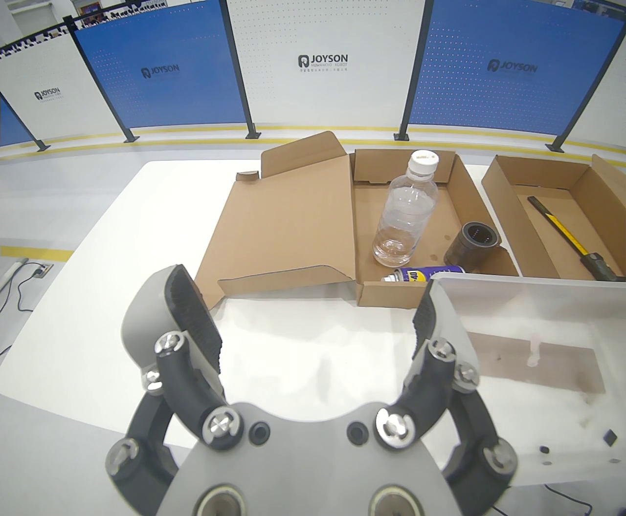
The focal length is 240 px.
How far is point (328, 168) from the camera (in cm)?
47.1
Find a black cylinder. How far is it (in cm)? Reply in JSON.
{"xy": [472, 243], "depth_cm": 32.4}
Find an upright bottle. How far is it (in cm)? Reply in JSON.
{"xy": [407, 215], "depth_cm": 29.5}
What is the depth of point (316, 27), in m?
1.647
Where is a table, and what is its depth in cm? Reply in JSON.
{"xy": [97, 274], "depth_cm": 42.8}
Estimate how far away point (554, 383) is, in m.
0.275
